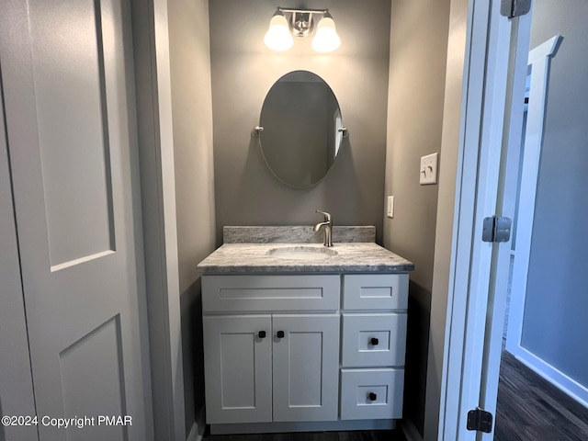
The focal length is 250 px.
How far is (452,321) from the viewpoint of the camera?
95 cm

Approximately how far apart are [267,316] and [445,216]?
2.70 feet

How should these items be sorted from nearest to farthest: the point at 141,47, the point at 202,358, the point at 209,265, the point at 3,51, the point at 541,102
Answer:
the point at 3,51 < the point at 141,47 < the point at 209,265 < the point at 202,358 < the point at 541,102

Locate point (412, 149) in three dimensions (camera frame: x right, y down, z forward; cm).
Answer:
(58, -35, 125)

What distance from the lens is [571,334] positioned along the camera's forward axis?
1.50 m

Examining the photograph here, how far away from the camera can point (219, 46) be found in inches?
58.3

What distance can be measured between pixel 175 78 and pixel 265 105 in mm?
615

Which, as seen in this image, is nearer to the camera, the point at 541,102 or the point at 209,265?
the point at 209,265

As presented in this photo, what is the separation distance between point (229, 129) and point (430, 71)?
1.09 meters

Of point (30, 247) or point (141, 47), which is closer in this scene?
point (30, 247)

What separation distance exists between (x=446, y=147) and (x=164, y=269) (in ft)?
3.69

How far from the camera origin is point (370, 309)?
112 cm

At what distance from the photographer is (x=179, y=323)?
3.34 feet

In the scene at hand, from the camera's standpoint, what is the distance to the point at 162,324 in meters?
0.93

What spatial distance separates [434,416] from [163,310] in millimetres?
1130

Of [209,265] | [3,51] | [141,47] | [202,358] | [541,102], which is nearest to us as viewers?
[3,51]

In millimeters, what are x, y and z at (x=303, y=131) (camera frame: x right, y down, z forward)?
(60, -552, 1577)

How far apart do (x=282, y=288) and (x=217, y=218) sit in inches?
28.3

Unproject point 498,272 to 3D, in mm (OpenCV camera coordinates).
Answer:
(756, 192, 937)

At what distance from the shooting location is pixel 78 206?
65cm

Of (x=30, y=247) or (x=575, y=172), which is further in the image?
(x=575, y=172)

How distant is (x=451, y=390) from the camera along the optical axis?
97 centimetres

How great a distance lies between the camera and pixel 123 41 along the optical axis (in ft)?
2.62
